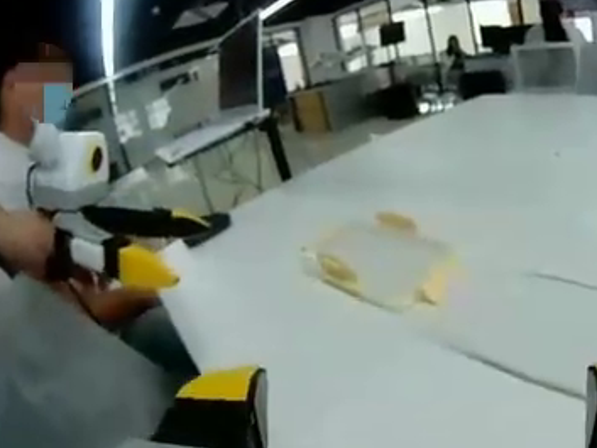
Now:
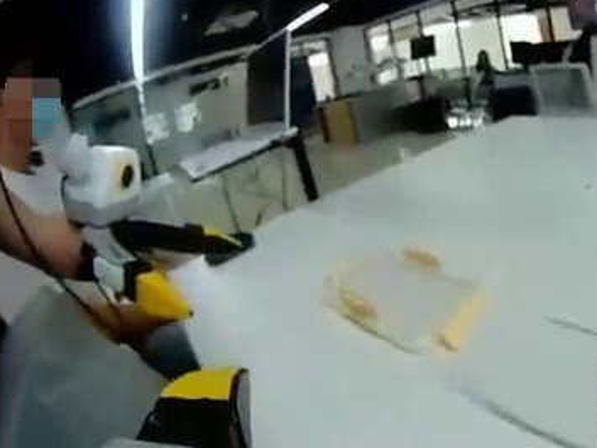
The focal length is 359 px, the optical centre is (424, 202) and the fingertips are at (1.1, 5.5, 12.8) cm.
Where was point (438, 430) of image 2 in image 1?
[423, 381]
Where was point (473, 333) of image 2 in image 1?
[452, 289]
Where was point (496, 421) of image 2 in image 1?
[479, 369]
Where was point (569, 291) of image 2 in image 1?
[545, 247]
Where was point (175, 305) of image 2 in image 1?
[161, 272]
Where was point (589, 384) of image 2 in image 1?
[572, 332]
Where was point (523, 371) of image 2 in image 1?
[504, 321]
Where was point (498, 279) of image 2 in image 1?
[474, 241]
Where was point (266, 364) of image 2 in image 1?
[249, 332]
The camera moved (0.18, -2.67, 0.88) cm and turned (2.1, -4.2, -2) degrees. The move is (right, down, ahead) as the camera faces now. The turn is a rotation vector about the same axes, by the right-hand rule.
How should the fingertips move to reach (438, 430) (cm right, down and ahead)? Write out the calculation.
Match in image 1: (423, 381)
Lens distortion: too large to triangulate
Estimated depth ≈ 21.9 cm
Right of the camera ≈ 1.0 cm
Down from the camera ≈ 16.3 cm
From the fingertips = (right, down, depth) - fingertips = (1.0, 16.3, 21.9) - (1.1, 5.5, 12.8) = (-0.1, 10.8, 9.1) cm
Between the fingers? no
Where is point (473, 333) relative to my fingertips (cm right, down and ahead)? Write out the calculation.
Match in image 1: (452, 289)
Lens distortion: too large to triangulate
Estimated depth ≈ 31.0 cm
Right of the camera ≈ 4.5 cm
Down from the camera ≈ 12.1 cm
From the fingertips = (right, down, depth) - fingertips = (4.5, 12.1, 31.0) - (1.1, 5.5, 12.8) = (3.4, 6.6, 18.2) cm
Between the fingers? no
